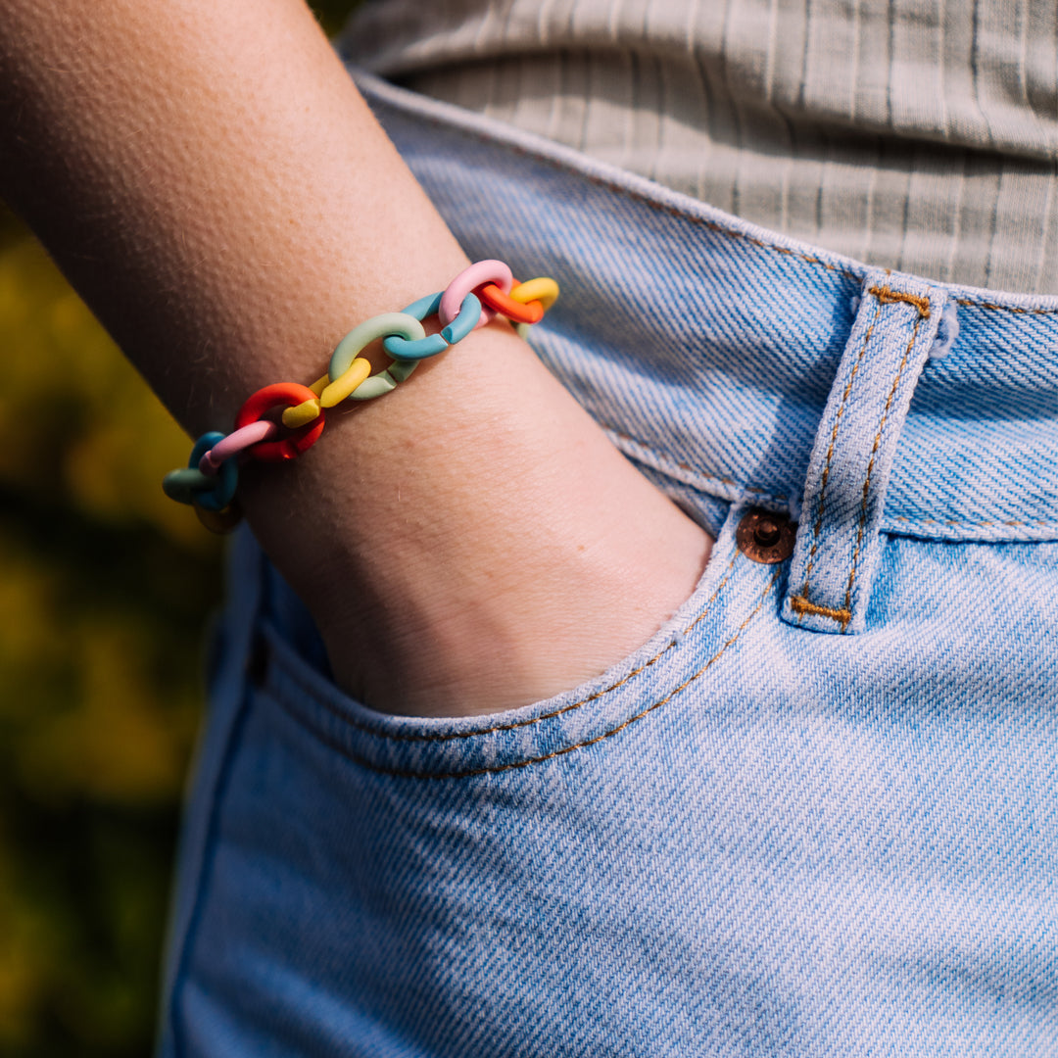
physical length of the belt loop ... 5.6 centimetres
width of the belt loop in scene ... 1.2 centimetres
physical length of the bracelet @ 349,384 ... 6.8 centimetres
the bracelet @ 349,384 depth estimate ... 19.7 centimetres
